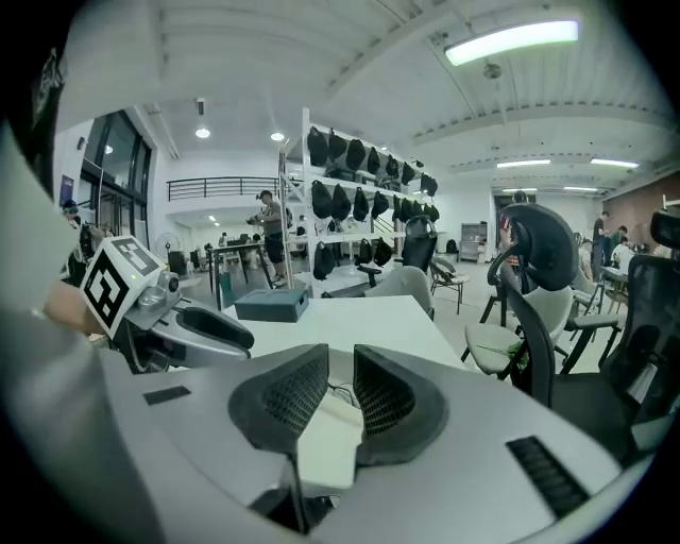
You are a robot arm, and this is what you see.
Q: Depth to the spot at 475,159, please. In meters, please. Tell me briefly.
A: 2.9 m or so.
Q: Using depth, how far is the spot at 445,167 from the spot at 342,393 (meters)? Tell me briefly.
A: Straight line: 5.5 m.
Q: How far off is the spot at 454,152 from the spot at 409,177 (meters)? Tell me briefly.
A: Roughly 2.8 m in a straight line.
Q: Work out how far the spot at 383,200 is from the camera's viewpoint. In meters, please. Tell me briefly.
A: Somewhere near 1.4 m.
